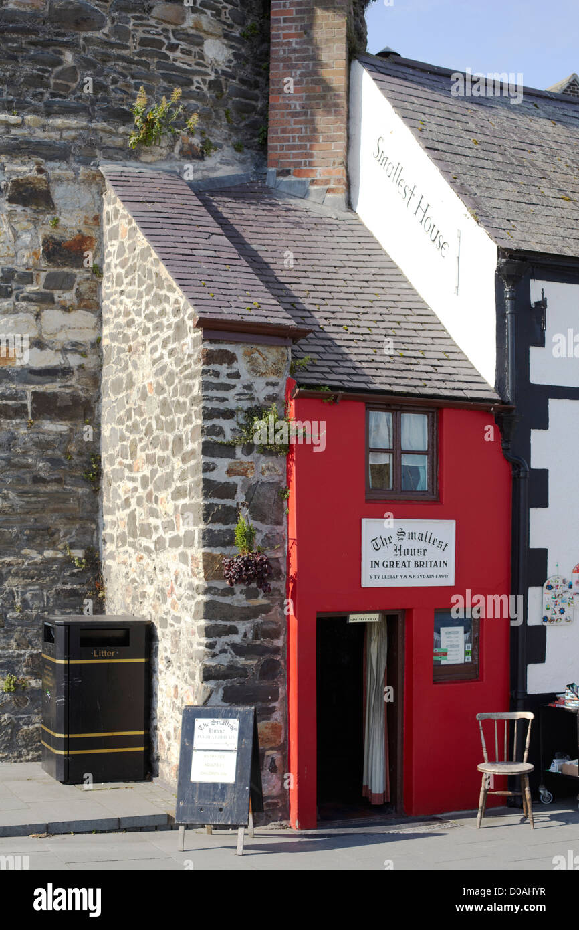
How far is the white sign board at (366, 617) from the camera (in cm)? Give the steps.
Endpoints: (347, 618), (381, 617)
Real size ≈ 31.2 cm
Size in the image = √((381 - 347)² + (618 - 617)²) = 34 px
Focal length ≈ 1040 px
Depth = focal length × real size / size in the image = 1040 × 31.2 / 34 = 954.4 cm
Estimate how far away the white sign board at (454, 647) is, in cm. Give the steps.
Endpoints: (452, 626), (453, 664)
Real size ≈ 36.3 cm
Size in the image = √((453 - 452)² + (664 - 626)²) = 38 px
Depth = focal length × real size / size in the image = 1040 × 36.3 / 38 = 993.5 cm
